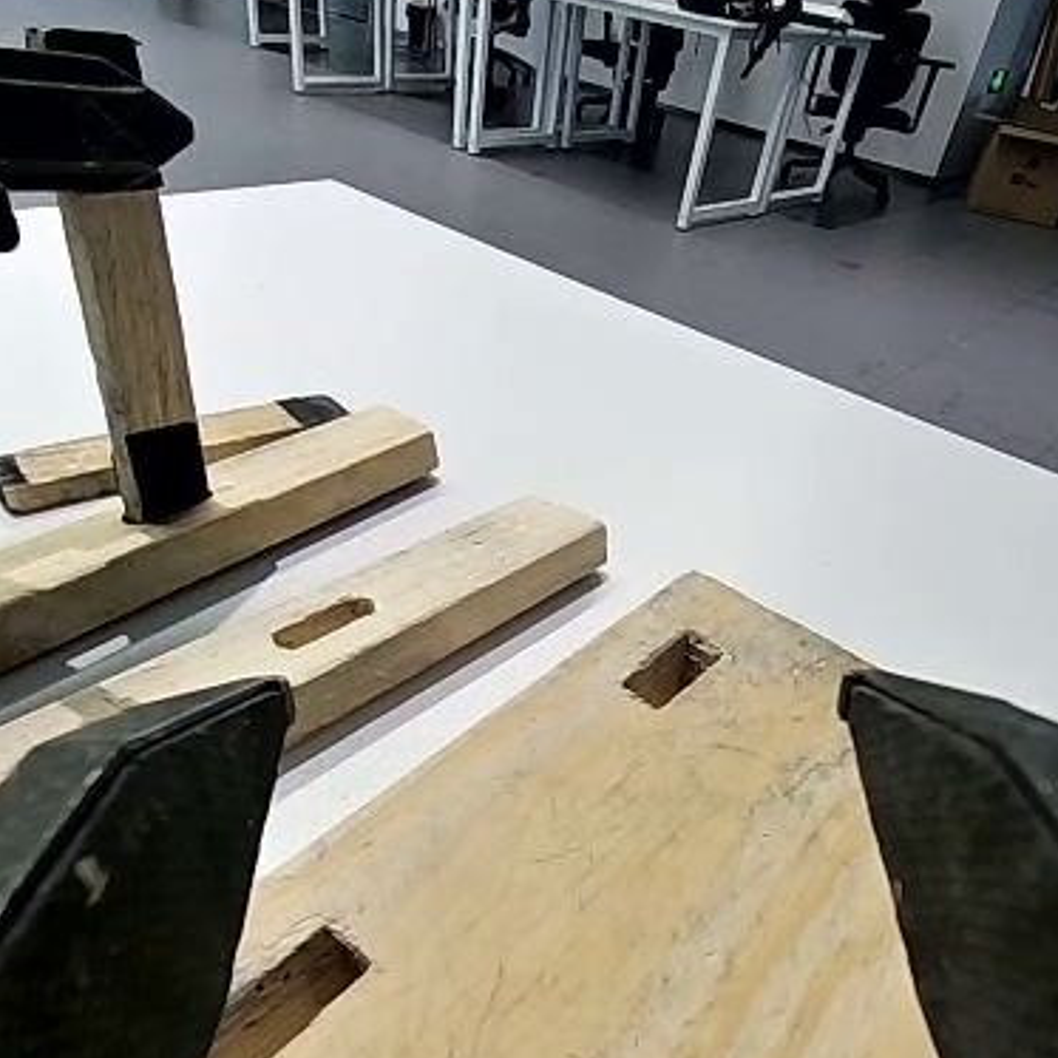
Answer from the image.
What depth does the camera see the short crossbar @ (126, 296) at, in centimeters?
24.2
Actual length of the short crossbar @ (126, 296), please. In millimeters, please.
91
